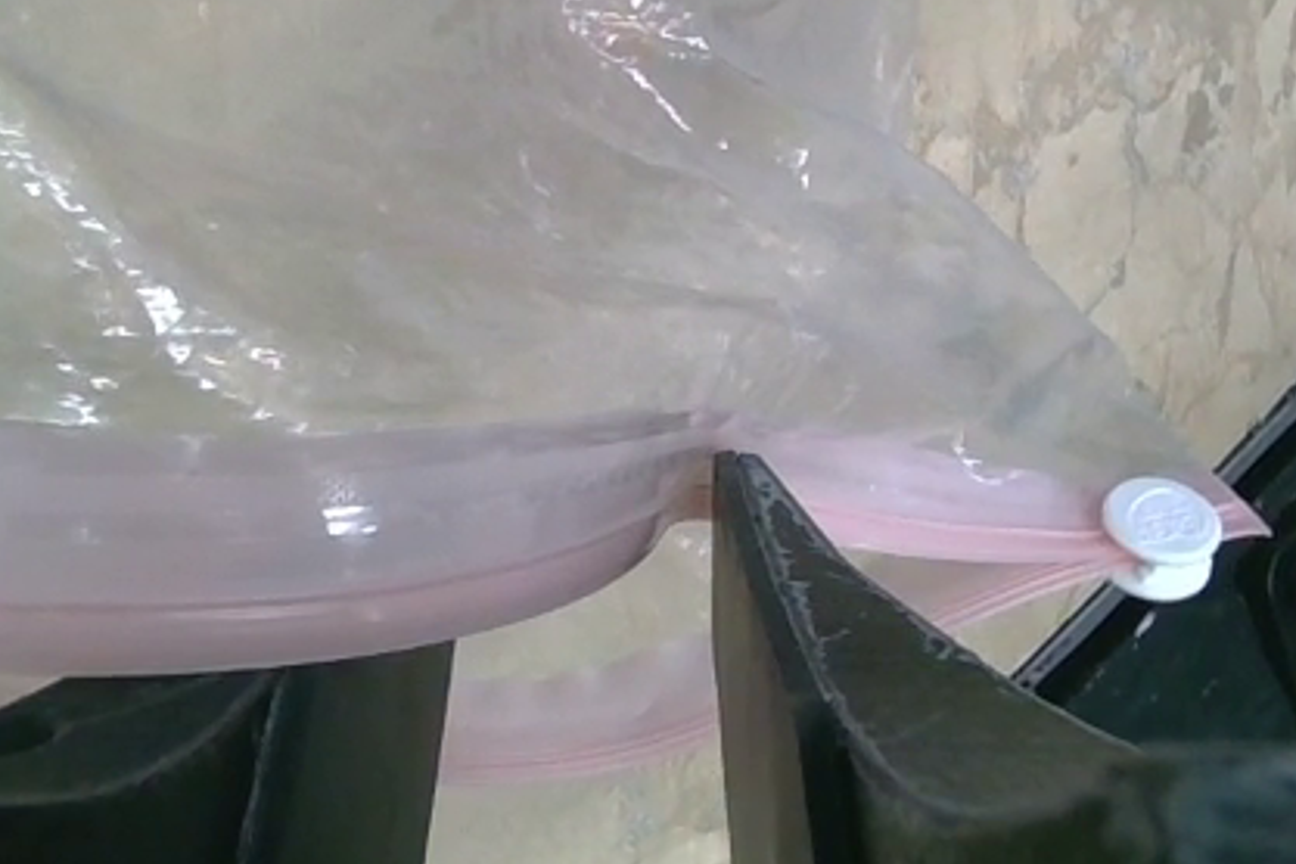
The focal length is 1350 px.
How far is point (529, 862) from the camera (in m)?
0.26
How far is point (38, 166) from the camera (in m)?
0.21
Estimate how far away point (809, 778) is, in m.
0.07
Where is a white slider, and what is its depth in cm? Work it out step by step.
Location: (1160, 523)
Endpoints: (1162, 477), (1162, 601)
Size in the image = 601 - 477 = 124 px
Real size ~ 1.7 cm
Distance from the camera = focal length * real size / size in the image = 1350 * 1.7 / 124 = 18.5 cm
